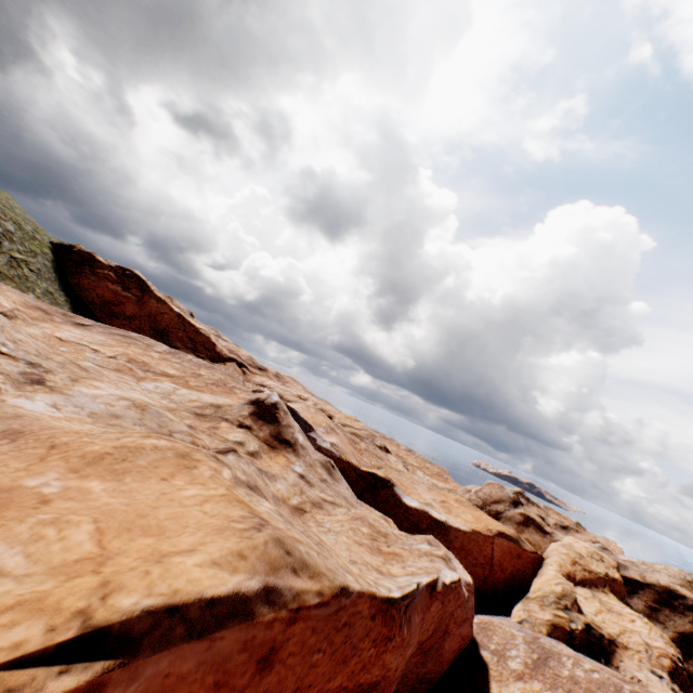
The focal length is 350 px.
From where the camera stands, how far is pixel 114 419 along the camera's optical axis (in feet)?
42.4

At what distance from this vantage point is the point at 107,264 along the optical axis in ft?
147

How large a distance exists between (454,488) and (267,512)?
5169 cm

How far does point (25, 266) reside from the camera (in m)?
36.1

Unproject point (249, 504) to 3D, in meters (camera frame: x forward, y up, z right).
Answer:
(8.72, -3.96, -2.44)

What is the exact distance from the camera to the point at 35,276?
36.7 meters

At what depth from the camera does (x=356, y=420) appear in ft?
162

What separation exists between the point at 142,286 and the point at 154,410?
3687 centimetres

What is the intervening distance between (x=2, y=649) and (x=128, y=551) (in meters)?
1.88

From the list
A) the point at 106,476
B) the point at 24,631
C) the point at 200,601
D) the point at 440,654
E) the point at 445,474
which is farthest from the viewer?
the point at 445,474

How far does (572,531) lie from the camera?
182ft

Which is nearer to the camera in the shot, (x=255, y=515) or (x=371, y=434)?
(x=255, y=515)

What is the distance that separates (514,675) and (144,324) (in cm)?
4656

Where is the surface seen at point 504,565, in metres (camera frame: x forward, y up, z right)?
(28.91, -18.29, 13.14)

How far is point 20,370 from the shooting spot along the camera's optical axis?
40.9ft

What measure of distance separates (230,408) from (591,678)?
23111mm

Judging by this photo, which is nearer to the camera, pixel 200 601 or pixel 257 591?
pixel 200 601

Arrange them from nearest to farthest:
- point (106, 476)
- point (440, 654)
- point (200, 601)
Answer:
1. point (200, 601)
2. point (106, 476)
3. point (440, 654)

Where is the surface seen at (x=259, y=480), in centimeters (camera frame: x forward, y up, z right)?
(1365, -527, -343)

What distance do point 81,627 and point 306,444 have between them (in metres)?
22.1

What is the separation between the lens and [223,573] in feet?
18.9

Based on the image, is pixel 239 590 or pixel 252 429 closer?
pixel 239 590

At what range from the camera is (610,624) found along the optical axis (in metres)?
24.9
